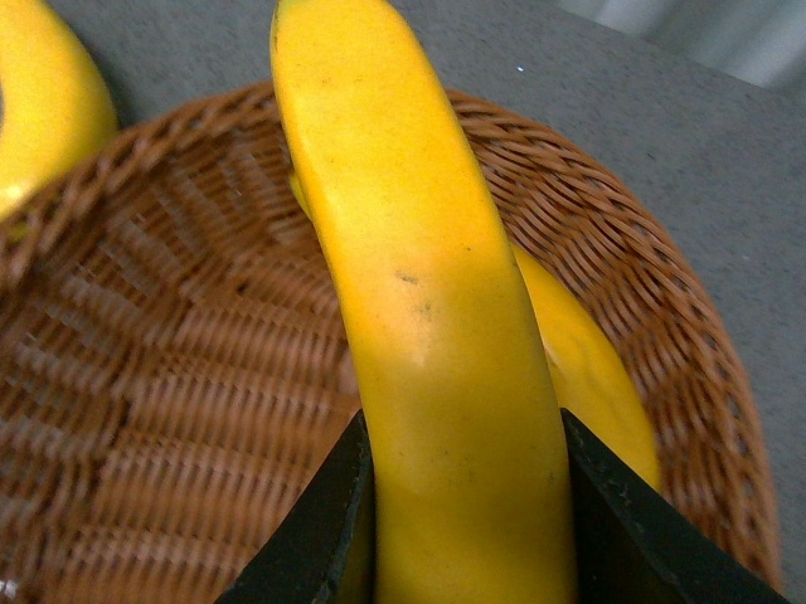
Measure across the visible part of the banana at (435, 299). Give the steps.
True size ≈ 3.1 cm
Opposite edges: (344, 318), (523, 282)
Size in the image = √((523 - 344)² + (318 - 282)²) = 183 px
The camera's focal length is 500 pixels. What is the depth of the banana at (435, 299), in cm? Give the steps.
Depth = focal length · true size / size in the image = 500 · 3.1 / 183 = 8.5 cm
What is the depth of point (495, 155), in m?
0.213
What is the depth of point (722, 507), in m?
0.169
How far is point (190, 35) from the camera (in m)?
0.292
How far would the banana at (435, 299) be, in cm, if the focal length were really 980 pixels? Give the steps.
Depth = focal length · true size / size in the image = 980 · 3.1 / 183 = 16.6 cm
